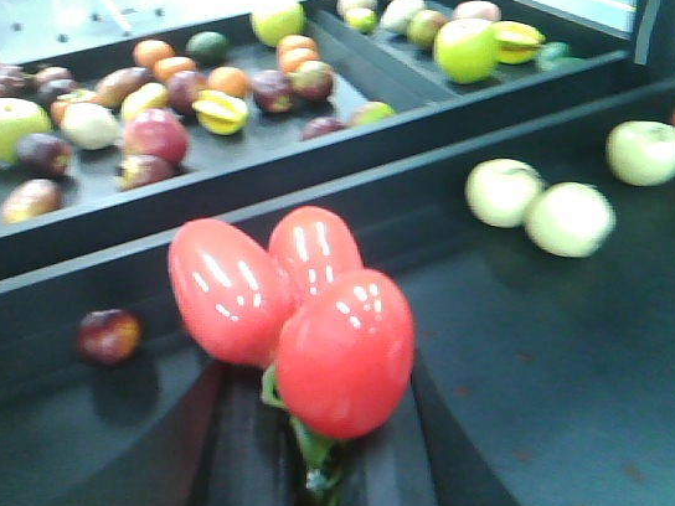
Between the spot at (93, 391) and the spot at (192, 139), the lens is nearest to the spot at (93, 391).
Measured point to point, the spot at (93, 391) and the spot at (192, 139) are 0.55 meters apart.
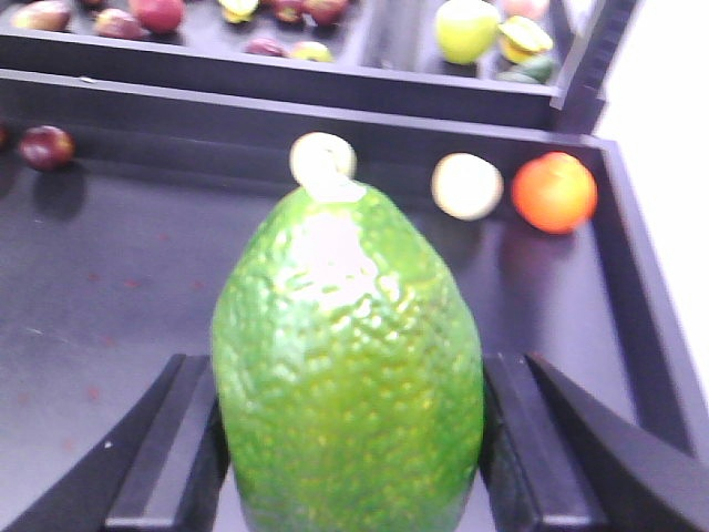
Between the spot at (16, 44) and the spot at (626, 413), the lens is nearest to the spot at (626, 413).
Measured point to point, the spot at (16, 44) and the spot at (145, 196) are 0.40 meters apart.
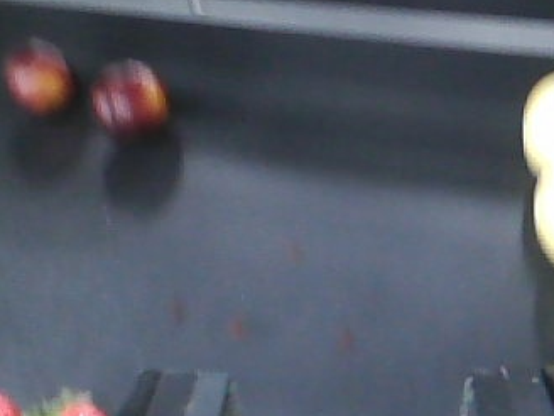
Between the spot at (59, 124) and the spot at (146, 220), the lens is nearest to the spot at (146, 220).
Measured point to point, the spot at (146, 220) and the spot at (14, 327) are 0.13 meters apart.
